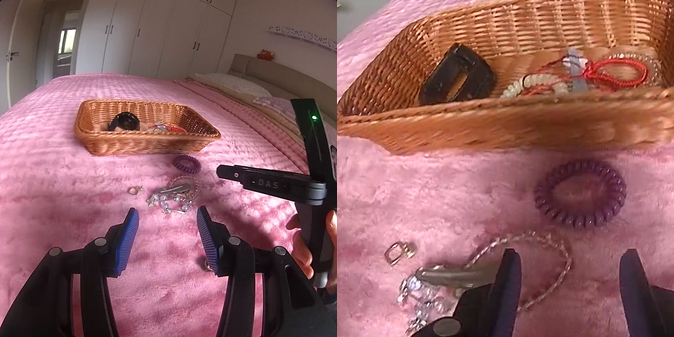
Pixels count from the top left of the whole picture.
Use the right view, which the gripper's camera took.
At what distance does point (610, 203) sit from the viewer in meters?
0.20

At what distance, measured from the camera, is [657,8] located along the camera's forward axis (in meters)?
0.28

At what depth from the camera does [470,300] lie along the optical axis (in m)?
0.09

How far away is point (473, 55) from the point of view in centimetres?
27.1

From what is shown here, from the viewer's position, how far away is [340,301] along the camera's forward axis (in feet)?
0.69

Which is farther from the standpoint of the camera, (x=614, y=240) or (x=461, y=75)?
(x=461, y=75)

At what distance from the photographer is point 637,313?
0.287ft

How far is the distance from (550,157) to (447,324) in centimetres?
17.4

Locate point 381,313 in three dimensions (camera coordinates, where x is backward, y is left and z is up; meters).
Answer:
(-0.195, 0.080, -0.086)

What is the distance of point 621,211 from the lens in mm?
196

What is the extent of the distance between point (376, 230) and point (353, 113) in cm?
10.7

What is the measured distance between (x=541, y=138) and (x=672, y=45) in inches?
5.52

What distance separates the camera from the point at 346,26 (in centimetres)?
188.2

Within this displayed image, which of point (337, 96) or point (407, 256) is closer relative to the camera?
point (407, 256)

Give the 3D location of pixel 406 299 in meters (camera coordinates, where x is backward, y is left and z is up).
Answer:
(-0.198, 0.062, -0.077)

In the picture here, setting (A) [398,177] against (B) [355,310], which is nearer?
(B) [355,310]

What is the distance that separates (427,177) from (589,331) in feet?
0.56
